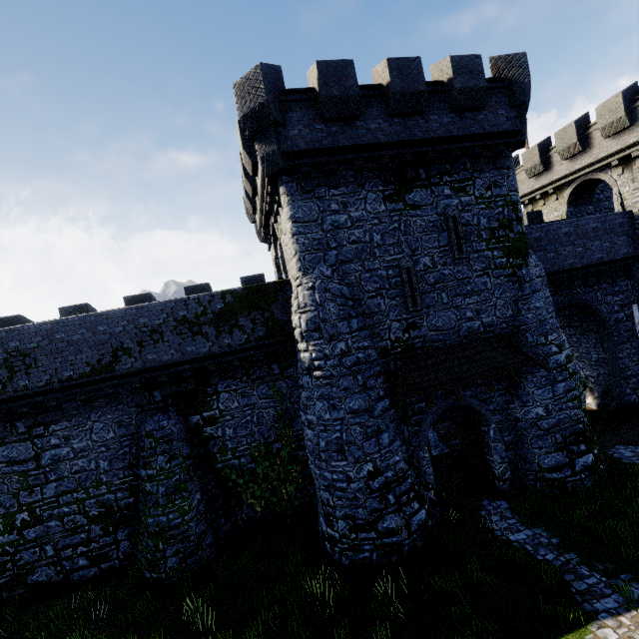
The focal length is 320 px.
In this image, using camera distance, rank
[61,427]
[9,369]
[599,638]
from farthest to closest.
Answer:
[61,427], [9,369], [599,638]

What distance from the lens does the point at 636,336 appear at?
61.3 feet

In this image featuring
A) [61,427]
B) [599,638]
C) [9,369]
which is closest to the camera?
[599,638]

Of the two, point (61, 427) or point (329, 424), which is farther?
point (61, 427)

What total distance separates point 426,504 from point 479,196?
12159 millimetres

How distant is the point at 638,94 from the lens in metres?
17.0

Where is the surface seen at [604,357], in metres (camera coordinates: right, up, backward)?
(16.70, -2.25, -18.72)

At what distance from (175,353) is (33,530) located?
8.63 metres

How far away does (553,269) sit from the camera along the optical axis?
17.0 meters

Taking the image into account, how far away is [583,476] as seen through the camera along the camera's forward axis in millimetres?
12508

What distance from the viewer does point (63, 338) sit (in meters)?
12.3

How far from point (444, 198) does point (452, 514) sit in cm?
1226

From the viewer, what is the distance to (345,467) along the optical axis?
1073cm

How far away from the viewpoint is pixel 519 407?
1292cm

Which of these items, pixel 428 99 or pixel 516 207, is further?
pixel 516 207

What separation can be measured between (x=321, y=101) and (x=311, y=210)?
3495 mm

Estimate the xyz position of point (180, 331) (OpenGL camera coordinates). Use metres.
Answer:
(-5.71, -0.51, -13.10)

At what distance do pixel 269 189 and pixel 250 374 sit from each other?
25.4ft

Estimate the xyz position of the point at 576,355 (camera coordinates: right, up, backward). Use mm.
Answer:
(16383, -2322, -20359)

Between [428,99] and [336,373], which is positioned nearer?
[336,373]

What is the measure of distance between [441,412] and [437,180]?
9552mm

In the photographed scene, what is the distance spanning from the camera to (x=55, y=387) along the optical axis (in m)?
12.2

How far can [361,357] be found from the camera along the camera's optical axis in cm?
1130
